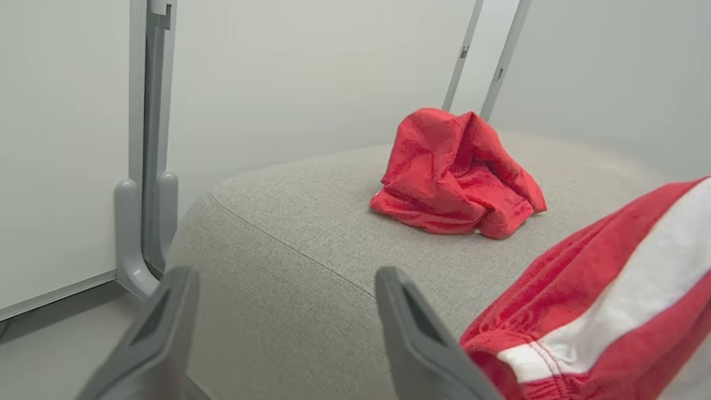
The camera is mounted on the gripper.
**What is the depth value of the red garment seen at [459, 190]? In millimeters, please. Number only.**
427

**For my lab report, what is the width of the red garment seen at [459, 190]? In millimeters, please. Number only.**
110

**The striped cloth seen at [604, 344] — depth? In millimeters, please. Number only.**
181

